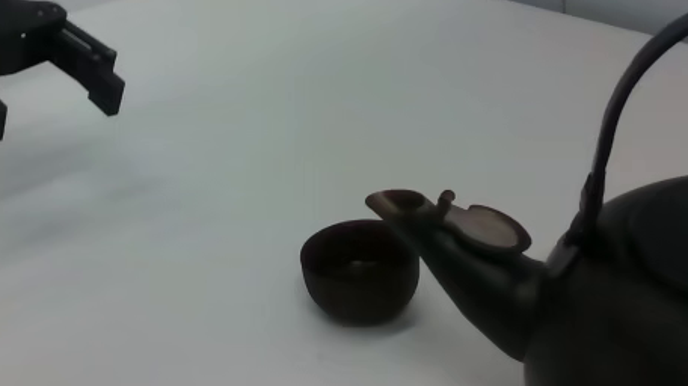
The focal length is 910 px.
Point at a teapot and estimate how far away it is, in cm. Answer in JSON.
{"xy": [623, 336], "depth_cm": 26.3}
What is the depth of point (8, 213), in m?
0.536
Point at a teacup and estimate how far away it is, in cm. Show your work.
Pixel: (362, 269)
Endpoints: (319, 230), (398, 315)
Size in the image = √((398 - 319)² + (315 - 230)²) = 116 px
Real size ≈ 5.4 cm
Depth = focal length · real size / size in the image = 910 · 5.4 / 116 = 42.4 cm
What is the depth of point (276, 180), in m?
0.526
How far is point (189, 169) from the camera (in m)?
0.555
